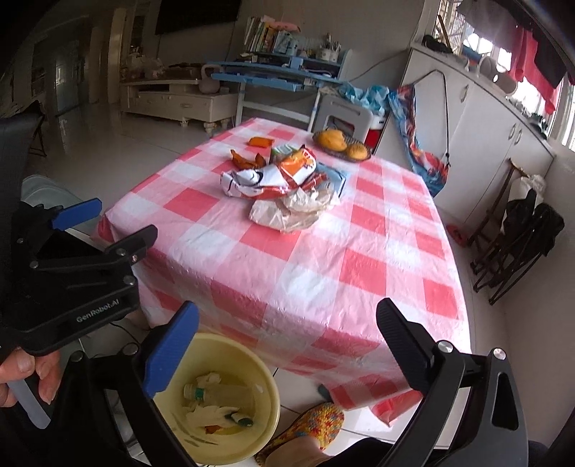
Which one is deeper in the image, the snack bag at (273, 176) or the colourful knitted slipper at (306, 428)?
the colourful knitted slipper
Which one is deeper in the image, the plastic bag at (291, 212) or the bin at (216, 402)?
the bin
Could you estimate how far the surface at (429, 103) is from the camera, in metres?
0.854 metres
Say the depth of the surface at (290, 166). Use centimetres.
27.1 centimetres
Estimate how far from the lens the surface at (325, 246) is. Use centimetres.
25.1 centimetres
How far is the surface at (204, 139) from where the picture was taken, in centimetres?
137.1 centimetres
